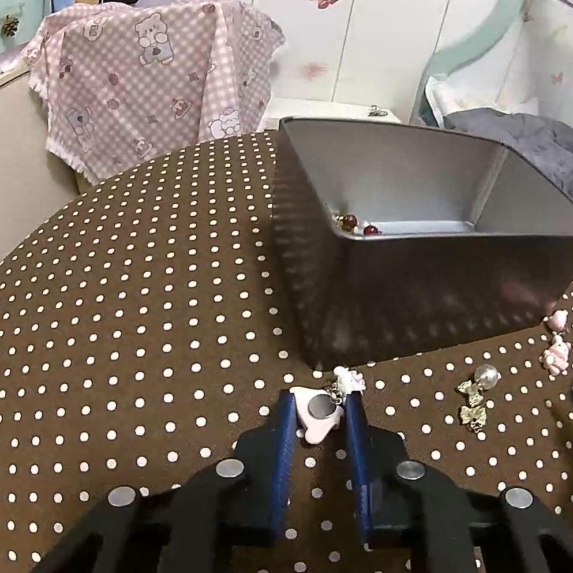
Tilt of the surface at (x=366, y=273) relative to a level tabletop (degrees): 89
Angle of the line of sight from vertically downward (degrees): 45
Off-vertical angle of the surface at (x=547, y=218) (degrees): 0
